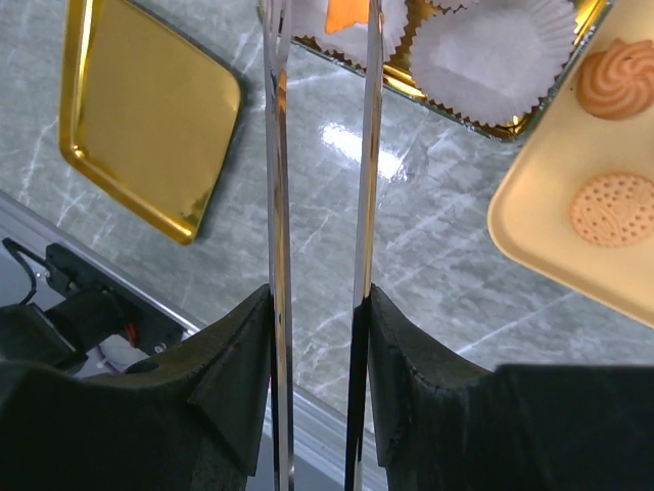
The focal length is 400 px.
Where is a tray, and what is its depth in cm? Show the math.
Position in the image: (148, 107)
Endpoints: (63, 60), (220, 167)
Span in pixels = √((220 - 63)² + (167 - 60)²) = 190 px
Real span ≈ 17.4 cm
Depth = focal length · real span / span in pixels = 400 · 17.4 / 190 = 36.6 cm
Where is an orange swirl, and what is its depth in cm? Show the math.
Position in the image: (616, 81)
Endpoints: (615, 40), (615, 119)
Span in pixels = 119 - 40 = 79 px
Real span ≈ 4.1 cm
Depth = focal length · real span / span in pixels = 400 · 4.1 / 79 = 20.8 cm
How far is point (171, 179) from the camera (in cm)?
37.6
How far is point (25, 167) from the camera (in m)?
0.45
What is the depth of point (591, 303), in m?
0.28
